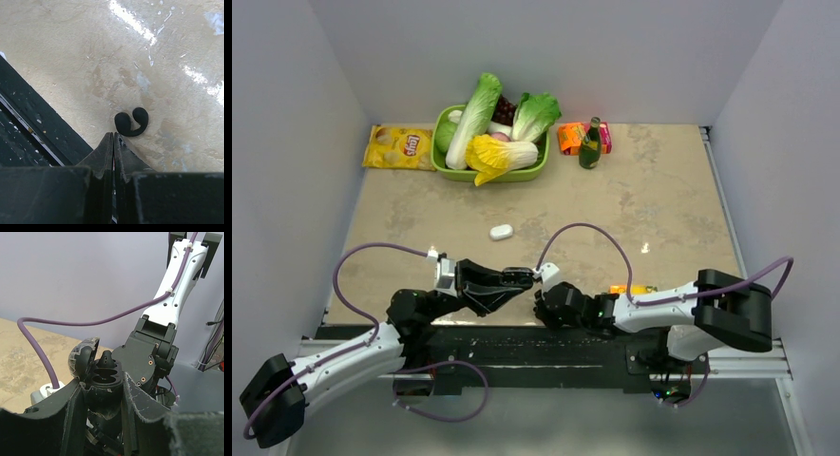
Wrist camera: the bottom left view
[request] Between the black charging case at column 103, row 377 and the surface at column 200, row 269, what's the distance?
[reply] Just about 0.358 m.
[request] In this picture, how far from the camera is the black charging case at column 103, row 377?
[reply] Estimated at 0.124 m.
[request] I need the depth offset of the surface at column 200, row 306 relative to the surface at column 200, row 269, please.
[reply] 0.331 m behind.
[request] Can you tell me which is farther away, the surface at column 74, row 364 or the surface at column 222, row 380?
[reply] The surface at column 222, row 380, by depth.
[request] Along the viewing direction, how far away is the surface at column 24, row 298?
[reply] Around 0.817 m.
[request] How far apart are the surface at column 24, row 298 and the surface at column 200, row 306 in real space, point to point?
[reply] About 0.750 m, straight-line.
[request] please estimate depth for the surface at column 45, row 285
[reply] It's roughly 0.778 m from the lens.
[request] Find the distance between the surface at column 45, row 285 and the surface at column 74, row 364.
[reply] Around 0.765 m.
